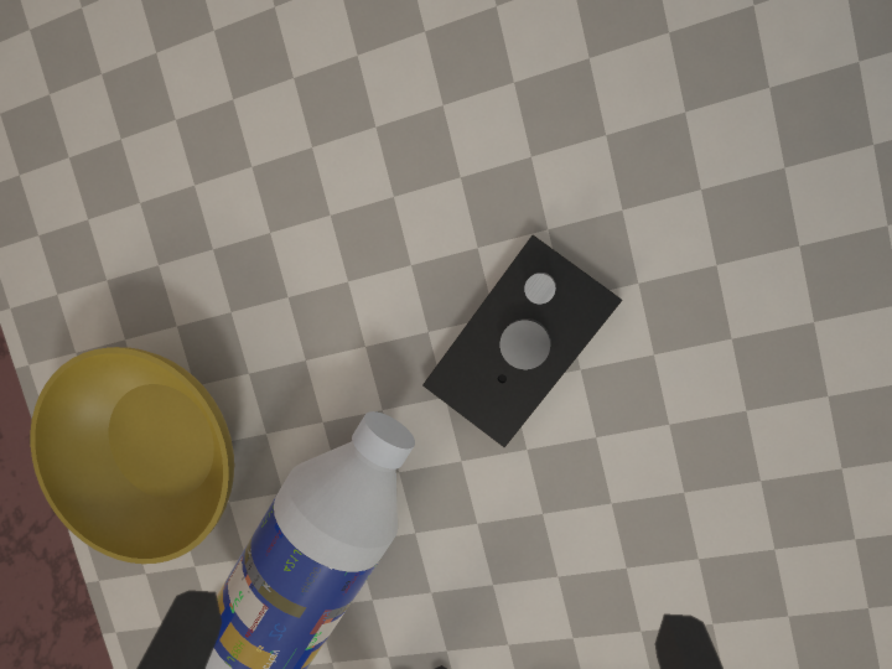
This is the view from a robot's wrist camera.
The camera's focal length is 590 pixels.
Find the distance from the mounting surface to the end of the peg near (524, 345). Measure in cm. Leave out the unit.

0.8

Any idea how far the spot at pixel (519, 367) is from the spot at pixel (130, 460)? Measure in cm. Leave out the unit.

25.1

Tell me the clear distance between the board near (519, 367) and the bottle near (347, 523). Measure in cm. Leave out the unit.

2.3

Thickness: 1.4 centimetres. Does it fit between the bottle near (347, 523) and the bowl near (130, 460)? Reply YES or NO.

YES.

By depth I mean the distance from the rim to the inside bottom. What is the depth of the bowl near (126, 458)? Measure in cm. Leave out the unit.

2.9

